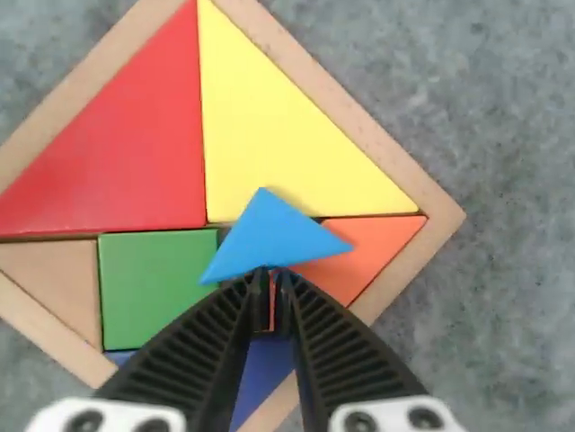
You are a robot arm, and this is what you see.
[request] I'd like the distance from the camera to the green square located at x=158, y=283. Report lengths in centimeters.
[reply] 13.1 centimeters.
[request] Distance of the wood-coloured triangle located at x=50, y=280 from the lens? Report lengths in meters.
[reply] 0.128 meters.
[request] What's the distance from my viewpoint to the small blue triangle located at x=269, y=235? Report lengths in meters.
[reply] 0.131 meters.
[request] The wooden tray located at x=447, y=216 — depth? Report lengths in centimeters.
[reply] 13.9 centimeters.
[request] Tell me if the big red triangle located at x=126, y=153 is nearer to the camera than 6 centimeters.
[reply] No.
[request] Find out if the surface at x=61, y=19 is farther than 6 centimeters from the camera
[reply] Yes.
